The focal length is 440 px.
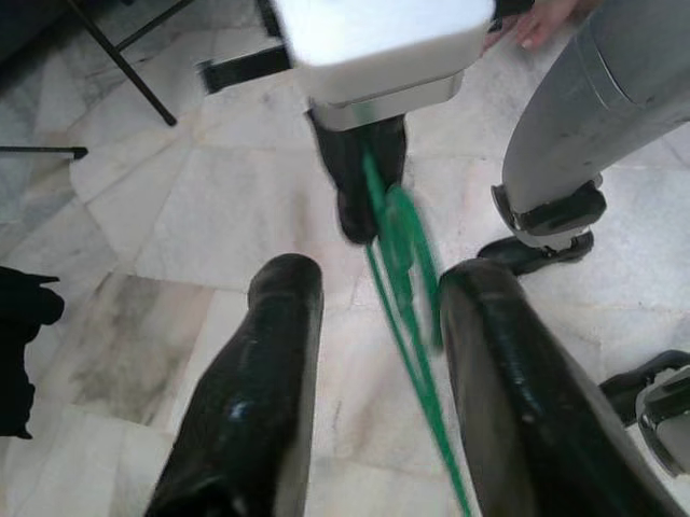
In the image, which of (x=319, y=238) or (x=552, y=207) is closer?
(x=552, y=207)

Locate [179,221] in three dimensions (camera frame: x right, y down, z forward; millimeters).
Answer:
(-387, -82, 1003)

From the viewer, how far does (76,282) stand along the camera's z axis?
104.6 centimetres

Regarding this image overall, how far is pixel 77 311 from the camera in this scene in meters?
1.015

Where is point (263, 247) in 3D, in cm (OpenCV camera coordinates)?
(-18.2, -2.1, 93.6)

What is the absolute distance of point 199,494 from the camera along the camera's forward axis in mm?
61

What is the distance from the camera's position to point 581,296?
72.6 centimetres

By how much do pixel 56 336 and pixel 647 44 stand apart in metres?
1.194

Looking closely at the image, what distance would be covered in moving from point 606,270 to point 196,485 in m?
0.795

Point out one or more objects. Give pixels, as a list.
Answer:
- green hanger (401, 269)

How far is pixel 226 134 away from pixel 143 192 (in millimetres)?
246

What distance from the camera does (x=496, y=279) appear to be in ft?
0.282

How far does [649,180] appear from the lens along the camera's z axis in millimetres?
730

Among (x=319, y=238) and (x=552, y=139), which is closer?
(x=552, y=139)

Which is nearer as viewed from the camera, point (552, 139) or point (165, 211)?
point (552, 139)

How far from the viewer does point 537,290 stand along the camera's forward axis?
0.733 metres

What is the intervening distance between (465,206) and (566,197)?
442 millimetres

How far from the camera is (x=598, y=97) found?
0.839 ft
